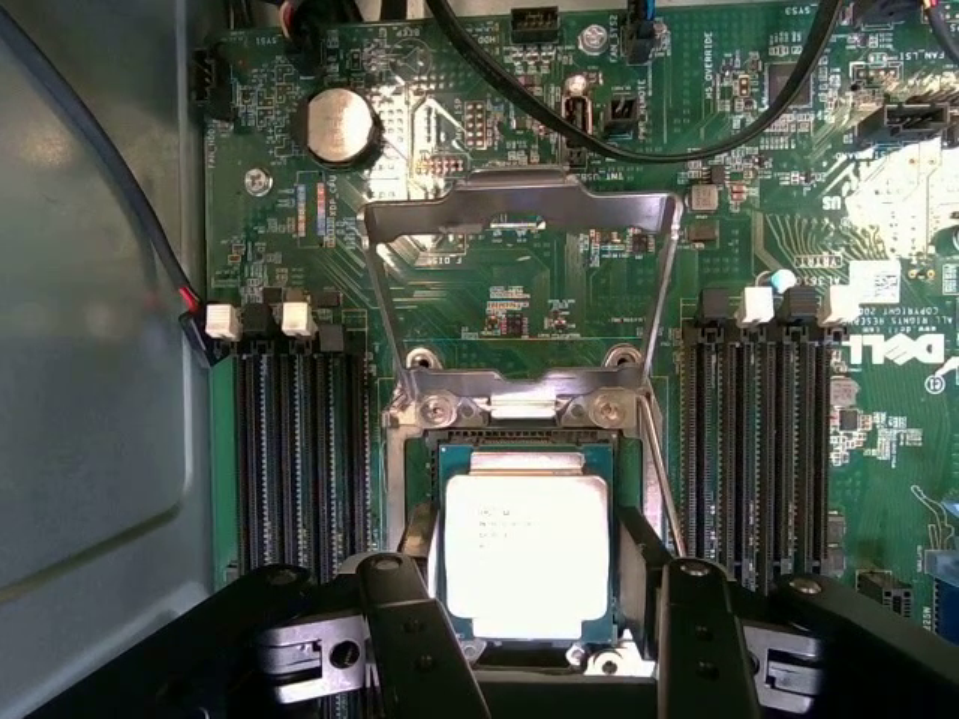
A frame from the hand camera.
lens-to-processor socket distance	17 centimeters
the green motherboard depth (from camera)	16 centimeters
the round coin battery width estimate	2 centimeters
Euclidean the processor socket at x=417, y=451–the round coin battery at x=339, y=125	9 centimeters
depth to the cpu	15 centimeters
